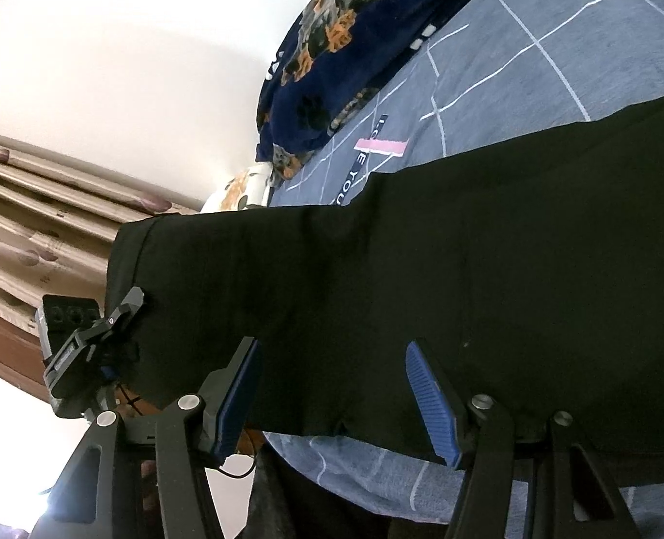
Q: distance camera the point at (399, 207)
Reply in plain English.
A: It's roughly 22.8 centimetres from the lens.
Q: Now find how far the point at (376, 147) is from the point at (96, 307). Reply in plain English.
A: It's about 38.2 centimetres.
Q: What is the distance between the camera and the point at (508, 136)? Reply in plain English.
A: 16.6 centimetres from the camera.
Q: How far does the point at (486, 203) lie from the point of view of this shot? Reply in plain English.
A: It's 16.4 centimetres away.
